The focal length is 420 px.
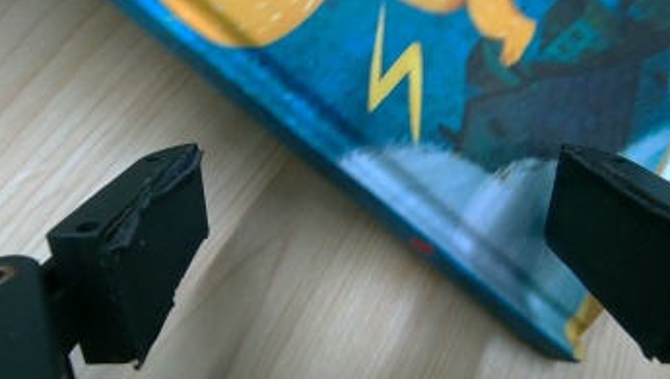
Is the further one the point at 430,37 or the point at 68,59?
the point at 68,59

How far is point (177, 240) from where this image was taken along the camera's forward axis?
79 mm

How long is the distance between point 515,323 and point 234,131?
0.094 meters

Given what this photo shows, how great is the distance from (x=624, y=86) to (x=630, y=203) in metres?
0.051

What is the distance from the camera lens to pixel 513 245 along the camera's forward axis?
0.102 metres

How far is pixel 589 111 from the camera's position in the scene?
10.3cm

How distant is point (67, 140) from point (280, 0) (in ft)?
0.236

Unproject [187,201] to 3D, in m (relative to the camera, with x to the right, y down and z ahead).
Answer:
(-0.029, 0.002, 0.083)

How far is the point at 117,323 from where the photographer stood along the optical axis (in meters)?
0.063

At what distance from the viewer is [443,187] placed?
103 millimetres

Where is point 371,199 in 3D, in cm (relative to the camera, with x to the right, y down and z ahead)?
(0.9, 0.2, 10.5)

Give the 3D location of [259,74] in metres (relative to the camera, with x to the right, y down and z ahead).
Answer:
(-0.018, -0.027, 0.098)

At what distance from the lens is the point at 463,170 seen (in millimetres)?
103

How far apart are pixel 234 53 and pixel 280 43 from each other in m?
0.011

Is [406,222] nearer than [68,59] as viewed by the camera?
Yes

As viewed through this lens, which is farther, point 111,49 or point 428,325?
point 111,49

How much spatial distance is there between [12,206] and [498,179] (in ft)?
0.401

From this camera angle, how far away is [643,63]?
0.338 ft

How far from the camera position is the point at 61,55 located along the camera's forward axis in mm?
128

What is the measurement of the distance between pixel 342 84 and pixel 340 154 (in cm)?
1.6

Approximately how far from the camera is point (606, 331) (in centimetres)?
11.6
